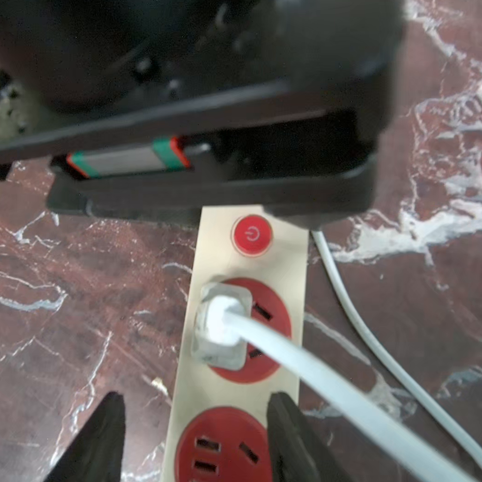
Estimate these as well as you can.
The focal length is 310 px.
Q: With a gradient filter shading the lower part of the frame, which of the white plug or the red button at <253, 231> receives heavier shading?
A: The white plug.
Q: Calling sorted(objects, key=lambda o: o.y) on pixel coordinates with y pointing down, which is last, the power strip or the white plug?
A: The white plug.
